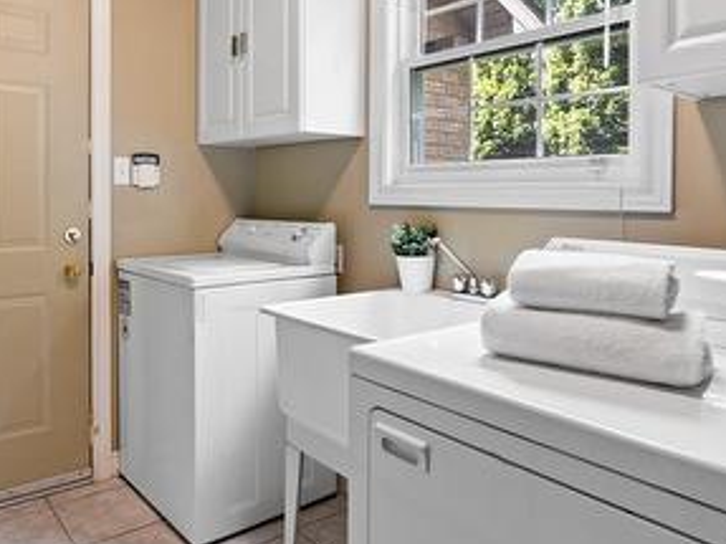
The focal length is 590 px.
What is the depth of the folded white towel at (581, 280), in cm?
100.1
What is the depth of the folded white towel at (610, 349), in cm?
94.8
